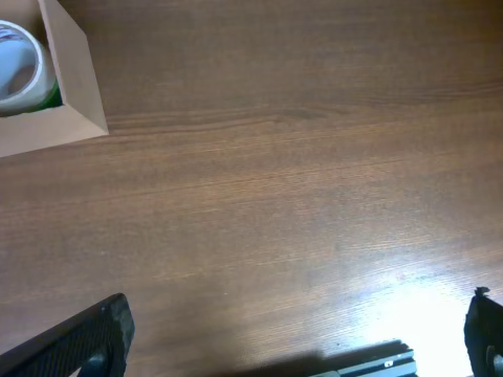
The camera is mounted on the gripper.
Right now, the cardboard box located at x=11, y=135 is 0.402 metres from the gripper tips.
